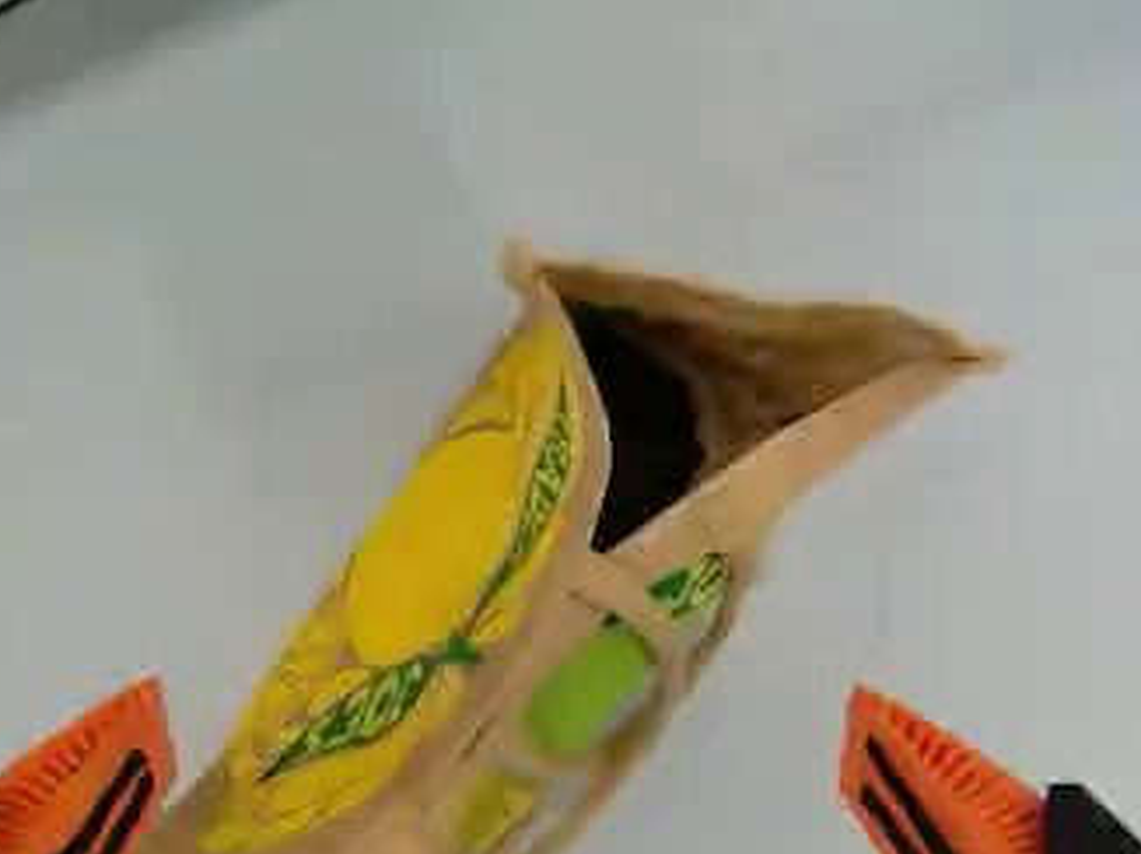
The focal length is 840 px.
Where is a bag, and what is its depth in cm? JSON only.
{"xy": [512, 635], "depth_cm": 36.9}
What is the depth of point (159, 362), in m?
0.663
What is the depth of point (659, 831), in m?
0.640
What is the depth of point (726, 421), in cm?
60.3
